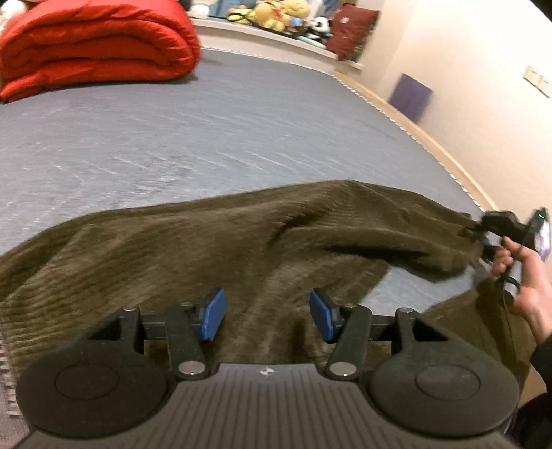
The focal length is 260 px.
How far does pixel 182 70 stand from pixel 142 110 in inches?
8.29

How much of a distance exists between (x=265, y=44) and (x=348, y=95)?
47.9cm

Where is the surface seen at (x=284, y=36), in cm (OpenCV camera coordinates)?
(7.4, -97.7, 102.1)

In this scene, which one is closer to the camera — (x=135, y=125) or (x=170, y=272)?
(x=170, y=272)

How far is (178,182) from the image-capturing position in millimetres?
317

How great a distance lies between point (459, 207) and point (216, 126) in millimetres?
655

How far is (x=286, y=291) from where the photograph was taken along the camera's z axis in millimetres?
219

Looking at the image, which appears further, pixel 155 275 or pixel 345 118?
pixel 345 118

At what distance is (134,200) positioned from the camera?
10.81 inches

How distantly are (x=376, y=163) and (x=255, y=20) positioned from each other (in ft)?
3.764

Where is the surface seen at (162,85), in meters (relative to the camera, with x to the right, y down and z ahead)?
(-0.267, -0.367, 0.532)

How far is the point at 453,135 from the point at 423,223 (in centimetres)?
113.1

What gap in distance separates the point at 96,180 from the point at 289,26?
137.7 cm

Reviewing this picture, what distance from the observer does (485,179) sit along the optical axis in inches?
36.69

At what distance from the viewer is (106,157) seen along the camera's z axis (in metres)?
0.310

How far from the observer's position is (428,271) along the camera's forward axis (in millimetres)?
340

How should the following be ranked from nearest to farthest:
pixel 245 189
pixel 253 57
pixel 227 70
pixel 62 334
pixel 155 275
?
pixel 62 334
pixel 155 275
pixel 245 189
pixel 227 70
pixel 253 57

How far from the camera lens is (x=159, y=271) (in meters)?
0.194

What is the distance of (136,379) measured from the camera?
0.052m

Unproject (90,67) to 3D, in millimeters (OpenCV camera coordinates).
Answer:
(-437, -401, 420)

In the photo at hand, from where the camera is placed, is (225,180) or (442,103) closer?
(225,180)

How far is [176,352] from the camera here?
6.9cm

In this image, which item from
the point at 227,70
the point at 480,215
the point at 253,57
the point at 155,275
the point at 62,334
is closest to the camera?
the point at 62,334
